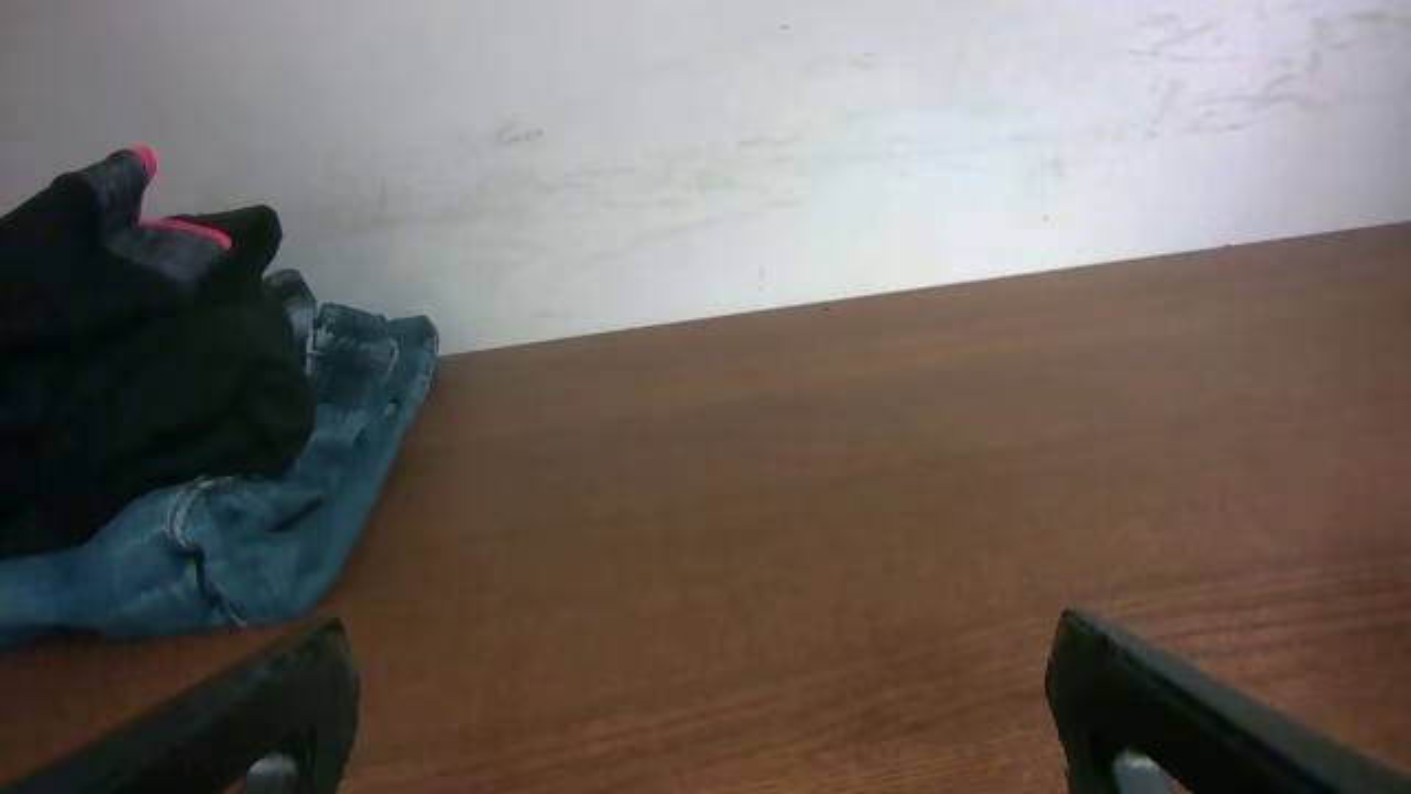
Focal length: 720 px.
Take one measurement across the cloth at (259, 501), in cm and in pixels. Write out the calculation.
Real size ~ 27.9 cm
Edges: (96, 632), (432, 364)
Size in the image = sqrt((432 - 96)**2 + (632 - 364)**2) = 430 px
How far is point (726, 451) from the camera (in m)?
0.46
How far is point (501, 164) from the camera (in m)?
0.56
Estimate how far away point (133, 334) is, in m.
0.35
